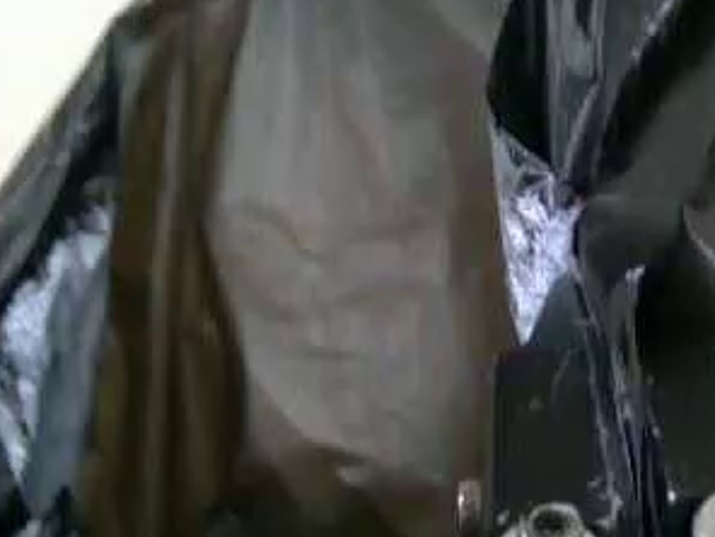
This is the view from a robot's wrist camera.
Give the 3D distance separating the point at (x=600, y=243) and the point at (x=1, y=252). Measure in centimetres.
16.5 centimetres
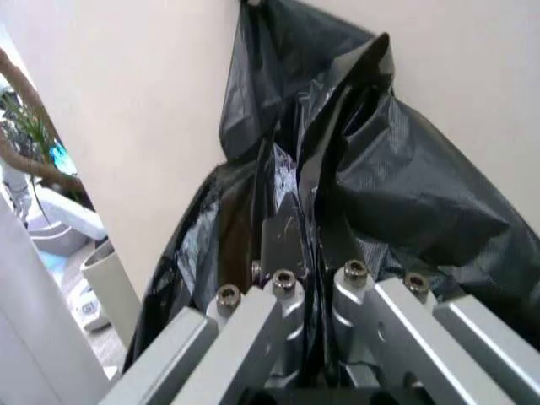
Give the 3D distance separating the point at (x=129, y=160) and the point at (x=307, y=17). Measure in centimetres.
43.6 centimetres
